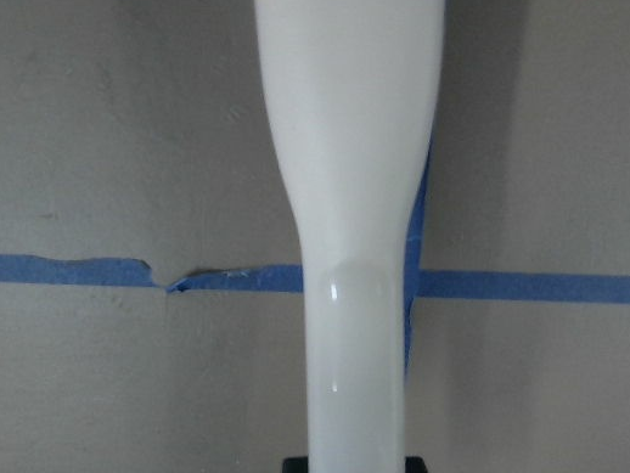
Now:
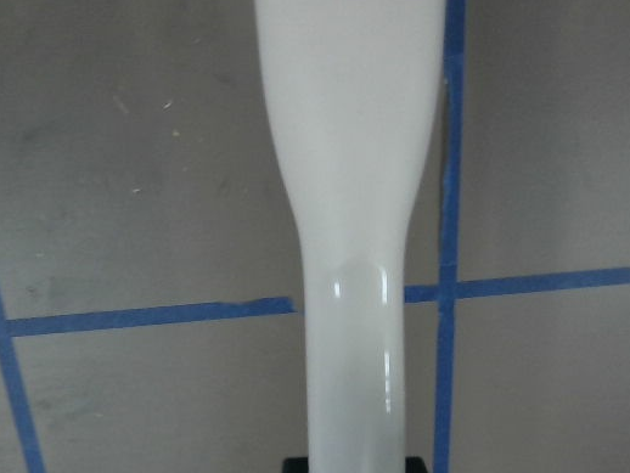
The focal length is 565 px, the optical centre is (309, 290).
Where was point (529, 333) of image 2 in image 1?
[529, 366]
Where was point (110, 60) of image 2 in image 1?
out of view
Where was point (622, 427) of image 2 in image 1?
out of view
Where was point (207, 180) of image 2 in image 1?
[5, 45]
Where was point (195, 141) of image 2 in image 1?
out of view
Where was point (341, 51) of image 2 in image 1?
moved
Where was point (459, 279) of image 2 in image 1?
[423, 264]
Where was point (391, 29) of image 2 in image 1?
moved
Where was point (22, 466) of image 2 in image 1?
out of view
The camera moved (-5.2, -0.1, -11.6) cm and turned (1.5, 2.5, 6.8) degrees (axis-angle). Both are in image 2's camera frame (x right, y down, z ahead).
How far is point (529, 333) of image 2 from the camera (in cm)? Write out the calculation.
In image 1: (529, 366)
Lens distortion: small
Without the rotation = (529, 366) rotated by (-1.5, -2.5, -6.8) degrees = (510, 355)
Shift in y = 355 - 333 = 22 px
Pixels from centre = 355 - 290 = 65 px
Depth = (focal length × move down - pixels from centre × move ahead) / shift = (565 × (-0.1) - 65 × (-11.6)) / 22 = (-56.5 - (-754)) / 22 = 697.5 / 22 = 31.7 cm
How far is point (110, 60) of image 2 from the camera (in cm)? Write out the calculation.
In image 1: out of view, so can't triangulate
Depth by eye ≈ 25.3 cm
